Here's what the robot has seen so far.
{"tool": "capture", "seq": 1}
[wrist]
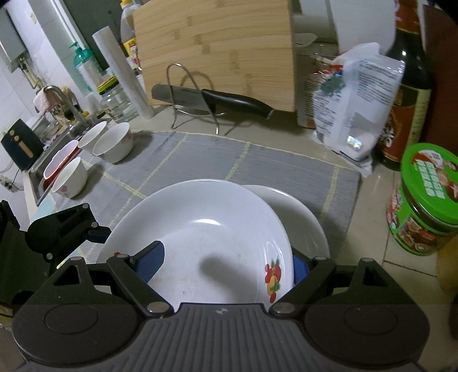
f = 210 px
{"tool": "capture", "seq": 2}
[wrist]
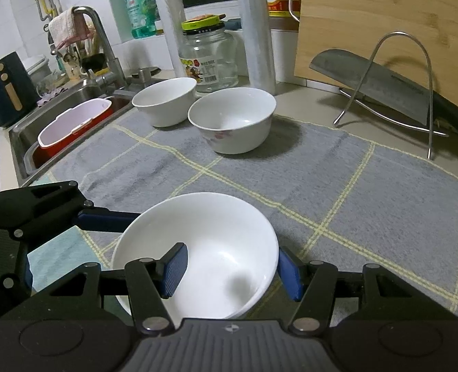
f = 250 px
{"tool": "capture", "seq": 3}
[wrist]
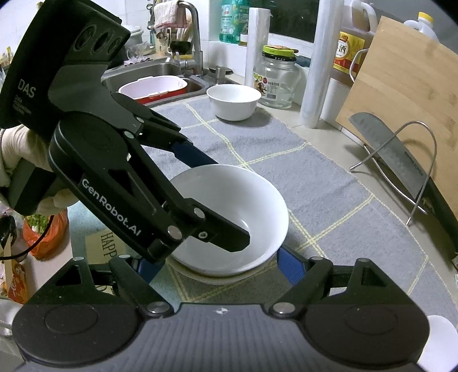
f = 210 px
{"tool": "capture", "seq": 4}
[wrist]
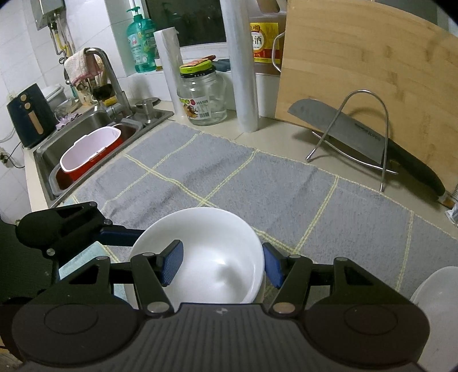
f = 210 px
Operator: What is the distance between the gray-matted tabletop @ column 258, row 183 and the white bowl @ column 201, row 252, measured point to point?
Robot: It comes to 178 millimeters.
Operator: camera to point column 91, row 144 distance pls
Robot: 591 millimeters or so.
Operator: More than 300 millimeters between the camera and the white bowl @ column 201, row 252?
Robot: no
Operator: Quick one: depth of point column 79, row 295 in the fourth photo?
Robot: It's 53 millimeters away.
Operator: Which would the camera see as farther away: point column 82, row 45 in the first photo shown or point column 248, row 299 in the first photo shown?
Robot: Point column 82, row 45 in the first photo shown is the more distant one.
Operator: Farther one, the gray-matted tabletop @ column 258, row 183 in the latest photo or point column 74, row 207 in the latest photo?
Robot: That would be the gray-matted tabletop @ column 258, row 183 in the latest photo.
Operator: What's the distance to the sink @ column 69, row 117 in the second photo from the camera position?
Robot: Its depth is about 583 millimeters.
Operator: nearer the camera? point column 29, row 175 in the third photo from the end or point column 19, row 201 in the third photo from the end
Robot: Point column 19, row 201 in the third photo from the end is closer.
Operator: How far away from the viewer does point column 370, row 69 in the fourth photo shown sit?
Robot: Looks like 215 millimeters.
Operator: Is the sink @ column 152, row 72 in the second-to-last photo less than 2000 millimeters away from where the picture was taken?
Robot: yes
